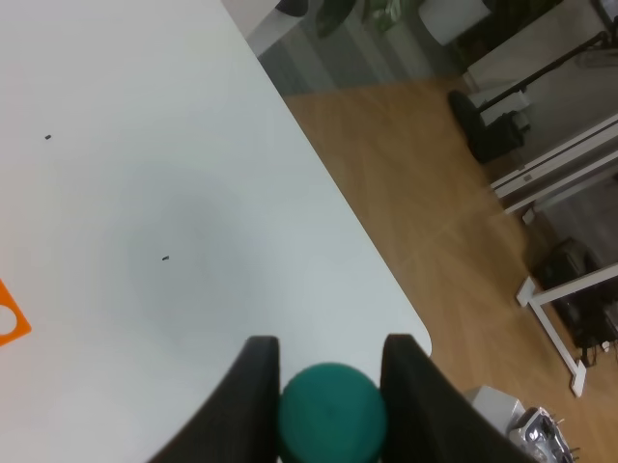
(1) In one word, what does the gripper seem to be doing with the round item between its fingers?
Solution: Grasping
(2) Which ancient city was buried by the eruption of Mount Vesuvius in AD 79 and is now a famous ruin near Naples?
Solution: Pompeii
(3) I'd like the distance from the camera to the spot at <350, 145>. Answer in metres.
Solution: Looks like 1.78 m.
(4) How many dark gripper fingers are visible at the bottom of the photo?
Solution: Two
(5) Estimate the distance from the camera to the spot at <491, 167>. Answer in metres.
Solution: 2.73 m, roughly.
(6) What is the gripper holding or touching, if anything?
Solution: A round teal object, like a cap
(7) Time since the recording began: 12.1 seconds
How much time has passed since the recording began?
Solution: 12.1 seconds have passed since the recording began.
